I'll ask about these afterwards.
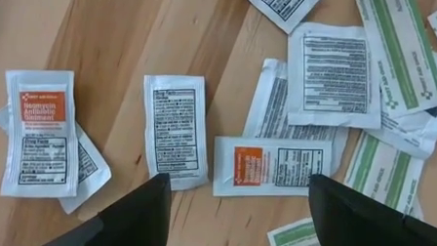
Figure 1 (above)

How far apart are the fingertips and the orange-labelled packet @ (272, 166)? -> 6.6 centimetres.
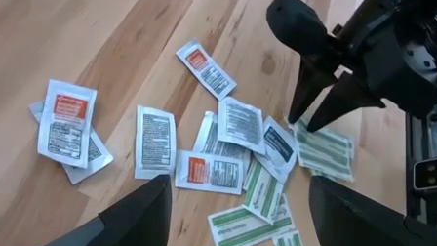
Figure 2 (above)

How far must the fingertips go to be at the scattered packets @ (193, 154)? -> 16.6 centimetres.
